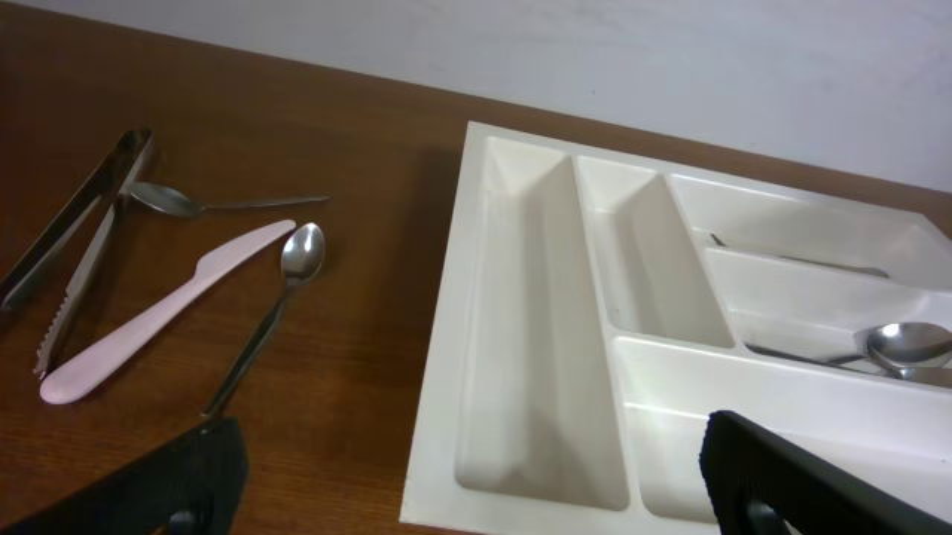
range to the thin metal handle at (265, 327)	278 millimetres
the thin metal handle at (265, 327) horizontal side vs hand	Left
the spoon at (302, 254) approach depth from the fingertips	209 millimetres
the pink knife at (84, 372) depth value	231 millimetres
